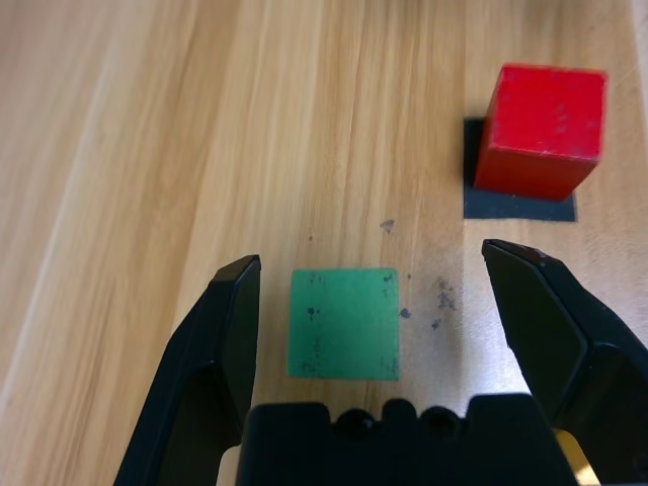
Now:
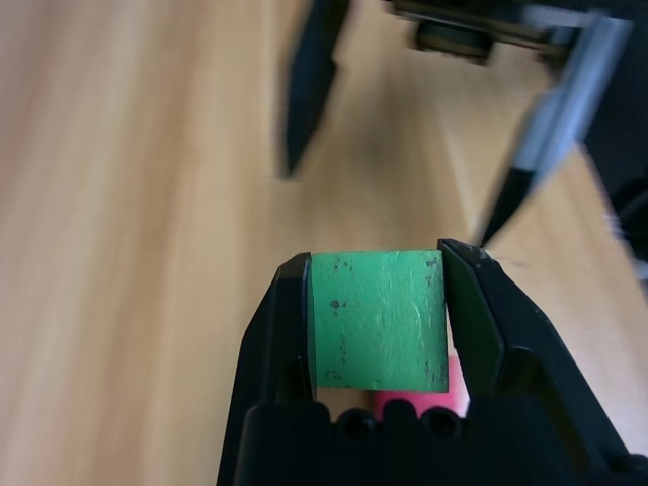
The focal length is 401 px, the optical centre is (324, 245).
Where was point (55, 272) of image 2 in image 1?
[137, 20]
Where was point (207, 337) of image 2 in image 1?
[299, 93]
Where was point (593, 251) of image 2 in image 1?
out of view
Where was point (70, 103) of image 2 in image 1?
out of view
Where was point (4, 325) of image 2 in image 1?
[85, 68]
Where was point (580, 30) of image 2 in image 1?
out of view
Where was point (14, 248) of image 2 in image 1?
out of view
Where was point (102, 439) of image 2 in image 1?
[180, 181]
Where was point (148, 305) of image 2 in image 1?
[236, 57]
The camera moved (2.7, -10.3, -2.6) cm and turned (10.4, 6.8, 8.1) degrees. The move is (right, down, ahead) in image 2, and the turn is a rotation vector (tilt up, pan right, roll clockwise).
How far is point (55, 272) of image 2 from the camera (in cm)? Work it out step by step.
Match in image 1: (137, 20)
Lens distortion: small
With the camera's turn undone = (137, 20) rotated by (-10.4, -6.8, -8.1) degrees = (67, 127)
Parallax in y = 127 - 272 = -145 px
Pixels from centre = 127 - 245 = -118 px
Depth = (focal length · move down - pixels from centre · move ahead) / parallax = (401 · (-10.3) - (-118) · (-2.6)) / (-145) = (-4130.3 - 306.8) / (-145) = -4437.1 / (-145) = 30.6 cm
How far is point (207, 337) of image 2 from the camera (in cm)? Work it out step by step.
Match in image 1: (299, 93)
Lens distortion: small
With the camera's turn undone = (299, 93) rotated by (-10.4, -6.8, -8.1) degrees = (237, 178)
Parallax in y = 178 - 337 = -159 px
Pixels from centre = 178 - 245 = -67 px
Depth = (focal length · move down - pixels from centre · move ahead) / parallax = (401 · (-10.3) - (-67) · (-2.6)) / (-159) = (-4130.3 - 174.2) / (-159) = -4304.5 / (-159) = 27.1 cm
